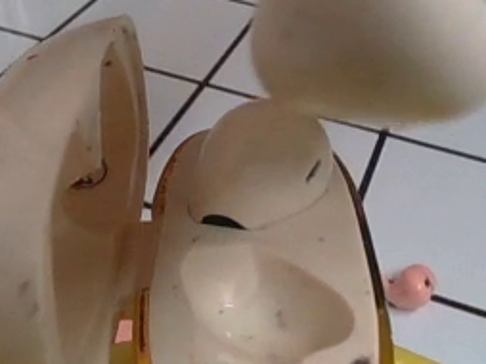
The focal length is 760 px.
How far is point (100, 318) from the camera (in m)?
0.065
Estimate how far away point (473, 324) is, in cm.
29.1
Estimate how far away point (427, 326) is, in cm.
28.8
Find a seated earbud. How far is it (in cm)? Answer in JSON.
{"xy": [265, 165], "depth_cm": 8.0}
